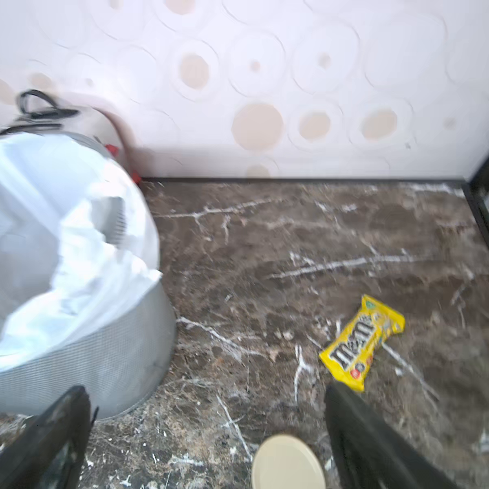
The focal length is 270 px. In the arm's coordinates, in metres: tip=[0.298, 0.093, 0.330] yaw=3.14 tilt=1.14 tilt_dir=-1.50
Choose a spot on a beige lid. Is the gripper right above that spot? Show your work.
Beige lid: pixel (285, 467)
Going straight down, the gripper lands at: (252, 455)
Error right in the image ~ 0.038 m
Error up in the image ~ -0.011 m
Image right, in the arm's axes = (cos(yaw), sin(yaw)) = (cos(3.14), sin(3.14)) = (-1.000, 0.002)
Image up, in the arm's axes = (-sin(yaw), cos(yaw)) = (-0.002, -1.000)
Move = error right * image right + error up * image up = 0.038 * (-1.000, 0.002) + (-0.011) * (-0.002, -1.000) = (-0.038, 0.011) m
Target = tip + move = (0.298, 0.093) + (-0.038, 0.011) = (0.260, 0.104) m
Length of the move = sqrt((-0.038)**2 + 0.011**2) = 0.040 m
Lined up (within 0.02 m)? 0.040 >= 0.02, so no
